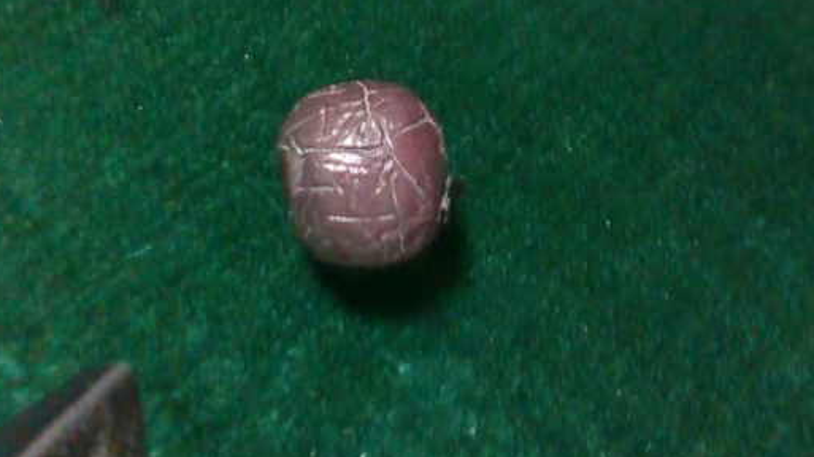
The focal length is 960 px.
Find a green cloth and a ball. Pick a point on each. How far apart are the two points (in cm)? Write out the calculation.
Green cloth: at (694, 267), depth ≈ 35.6 cm
Ball: at (362, 175), depth ≈ 28.0 cm
Offset in the image plane ≈ 11.7 cm
Depth offset = 35.6 − 28.0 = 7.6 cm
Distance = √(offset in the image plane² + depth offset²) = √(11.7² + 7.6²) = 14.0 cm
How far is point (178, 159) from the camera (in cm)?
33.0
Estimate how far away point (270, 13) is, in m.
0.348
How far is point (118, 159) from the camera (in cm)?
32.6
